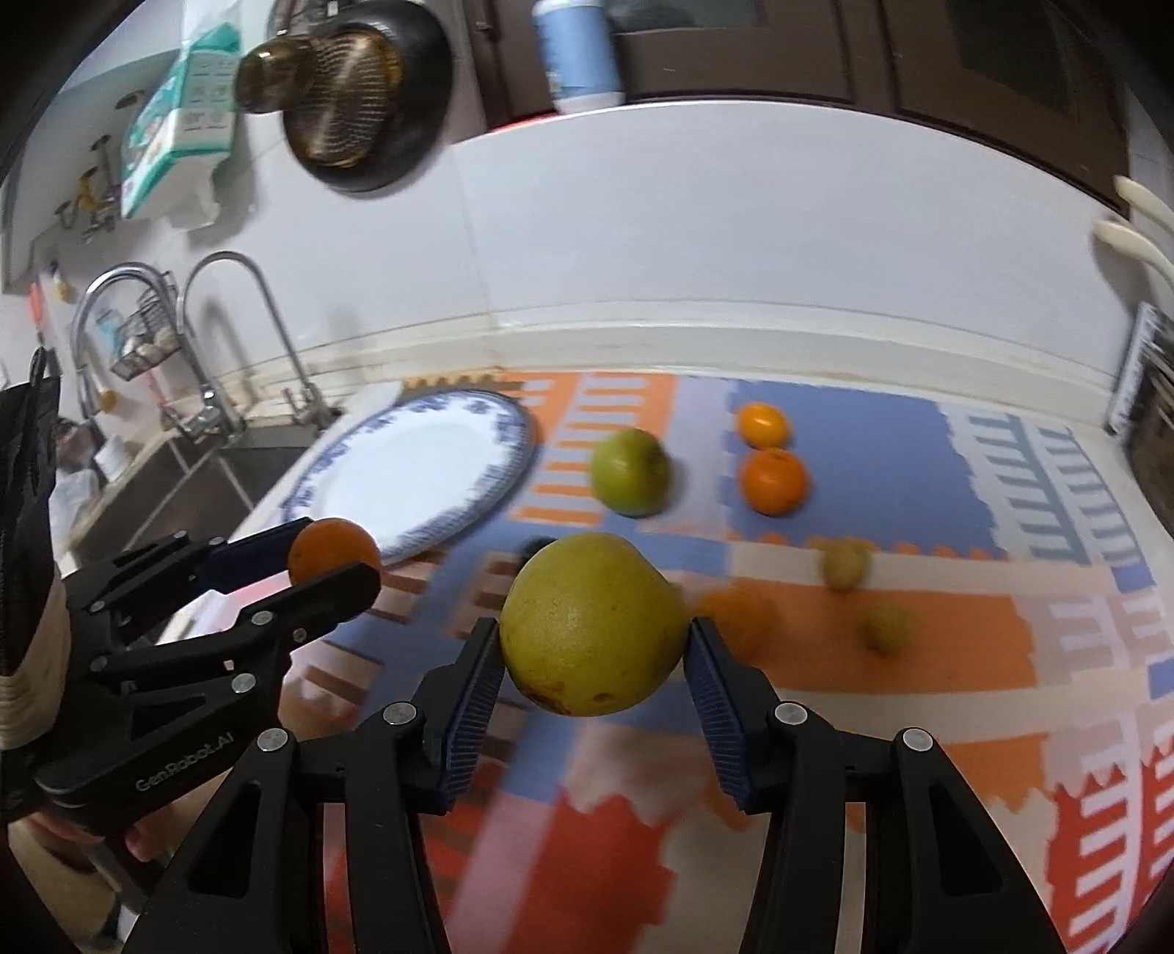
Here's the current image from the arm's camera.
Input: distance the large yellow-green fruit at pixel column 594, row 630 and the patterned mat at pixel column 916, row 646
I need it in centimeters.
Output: 17.9
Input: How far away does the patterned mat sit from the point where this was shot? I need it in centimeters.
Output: 17.2
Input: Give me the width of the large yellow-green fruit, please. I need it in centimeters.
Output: 4.7
